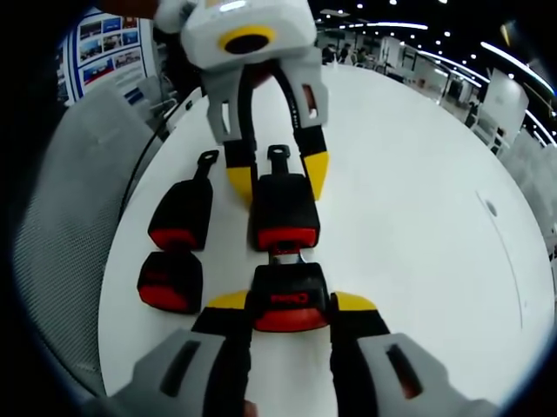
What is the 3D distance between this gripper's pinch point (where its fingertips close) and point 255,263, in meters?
0.041

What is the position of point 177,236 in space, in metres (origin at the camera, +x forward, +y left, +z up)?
(0.132, 0.086, -0.018)

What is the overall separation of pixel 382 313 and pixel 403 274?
43 millimetres

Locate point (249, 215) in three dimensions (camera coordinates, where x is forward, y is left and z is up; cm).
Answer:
(17.5, 3.3, -0.2)

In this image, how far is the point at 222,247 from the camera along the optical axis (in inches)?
6.12

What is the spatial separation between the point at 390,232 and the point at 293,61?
17.6cm

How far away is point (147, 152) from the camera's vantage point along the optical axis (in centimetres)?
25.2

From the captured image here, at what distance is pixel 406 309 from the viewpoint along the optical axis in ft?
0.385

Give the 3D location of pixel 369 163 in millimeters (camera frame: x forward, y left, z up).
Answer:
(228, -118, 70)

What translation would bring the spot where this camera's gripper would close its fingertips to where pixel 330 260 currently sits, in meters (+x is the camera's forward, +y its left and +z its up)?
(0.023, -0.035, 0.023)

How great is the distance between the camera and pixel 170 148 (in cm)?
26.3

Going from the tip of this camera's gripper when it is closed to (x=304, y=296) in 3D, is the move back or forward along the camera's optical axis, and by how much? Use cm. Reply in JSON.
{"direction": "back", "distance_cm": 2.0}

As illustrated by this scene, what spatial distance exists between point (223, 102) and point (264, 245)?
11.9cm

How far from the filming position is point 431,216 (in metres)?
0.175

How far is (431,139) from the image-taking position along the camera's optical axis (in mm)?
310

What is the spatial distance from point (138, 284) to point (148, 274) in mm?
13

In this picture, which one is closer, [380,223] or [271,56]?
[271,56]

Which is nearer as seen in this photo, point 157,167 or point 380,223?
point 380,223

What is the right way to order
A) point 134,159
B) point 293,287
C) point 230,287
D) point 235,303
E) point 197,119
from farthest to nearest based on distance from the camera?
point 197,119 > point 134,159 > point 230,287 > point 293,287 > point 235,303

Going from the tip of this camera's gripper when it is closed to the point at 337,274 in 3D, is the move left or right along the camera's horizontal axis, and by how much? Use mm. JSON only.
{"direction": "right", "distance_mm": 40}

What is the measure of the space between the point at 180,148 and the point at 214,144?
0.213ft

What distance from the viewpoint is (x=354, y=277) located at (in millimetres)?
139

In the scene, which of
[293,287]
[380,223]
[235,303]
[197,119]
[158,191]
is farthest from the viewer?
[197,119]

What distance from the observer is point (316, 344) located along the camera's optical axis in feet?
0.354

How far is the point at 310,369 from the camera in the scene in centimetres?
9.6

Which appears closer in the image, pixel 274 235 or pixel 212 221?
pixel 274 235

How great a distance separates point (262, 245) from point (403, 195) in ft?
0.588
